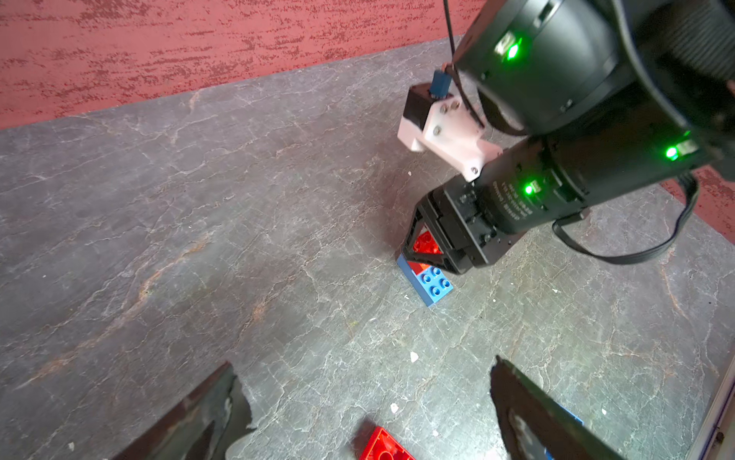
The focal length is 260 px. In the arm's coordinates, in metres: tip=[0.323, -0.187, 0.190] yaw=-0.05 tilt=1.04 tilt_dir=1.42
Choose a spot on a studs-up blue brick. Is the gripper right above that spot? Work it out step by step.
Studs-up blue brick: at (430, 283)
Going straight down, the gripper lands at: (334, 391)
Offset right in the picture ≈ 0.101 m
Offset up in the picture ≈ 0.099 m
Picture right, in the arm's axes = (cos(yaw), sin(yaw)) = (cos(-0.05), sin(-0.05)) = (0.999, -0.050)
Picture up, in the arm's axes = (-sin(yaw), cos(yaw)) = (0.050, 0.999)
Move = offset right * picture right + offset up * picture up = 0.101 * (0.999, -0.050) + 0.099 * (0.050, 0.999) = (0.106, 0.094) m
New position = tip + move = (0.323, -0.187) + (0.106, 0.094) = (0.429, -0.093) m
Length of the move = sqrt(0.106^2 + 0.094^2) = 0.142 m
Lined up (within 0.02 m)? 0.142 >= 0.02, so no
